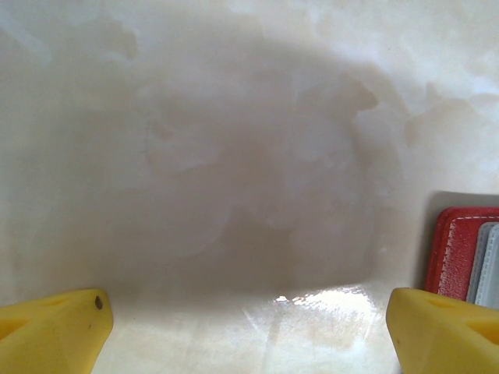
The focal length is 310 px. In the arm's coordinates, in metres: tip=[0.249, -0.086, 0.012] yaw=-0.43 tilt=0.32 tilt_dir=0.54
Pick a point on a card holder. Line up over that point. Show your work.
Card holder: at (455, 248)
Where the gripper would land: (244, 294)
Error right in the picture ≈ 0.068 m
Error up in the picture ≈ 0.014 m
Picture right, in the arm's axes = (cos(yaw), sin(yaw)) = (cos(-0.43), sin(-0.43)) = (0.909, -0.417)
Picture up, in the arm's axes = (-sin(yaw), cos(yaw)) = (0.417, 0.909)
Move = error right · picture right + error up · picture up = 0.068 · (0.909, -0.417) + 0.014 · (0.417, 0.909) = (0.068, -0.016) m
New position = tip + move = (0.249, -0.086) + (0.068, -0.016) = (0.317, -0.102) m
Distance to move = √(0.068² + (-0.016)²) = 0.070 m
Already lined up (within 0.02 m)? 0.070 ≥ 0.02, so no
